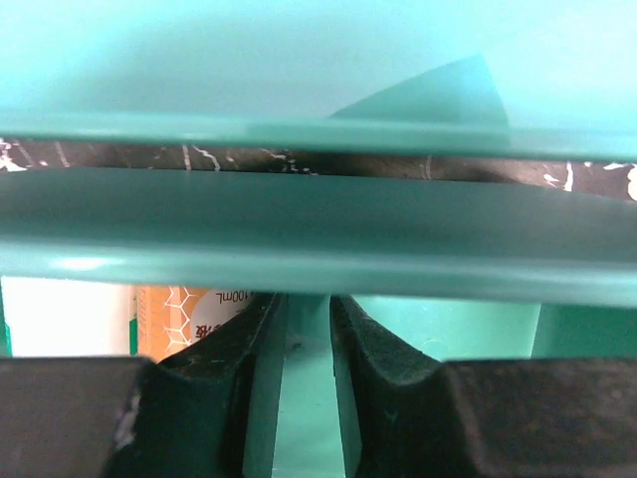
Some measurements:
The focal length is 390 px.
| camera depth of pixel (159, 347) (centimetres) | 12.9 |
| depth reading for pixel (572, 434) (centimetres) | 3.0 |
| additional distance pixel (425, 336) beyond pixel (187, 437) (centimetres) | 11.3 |
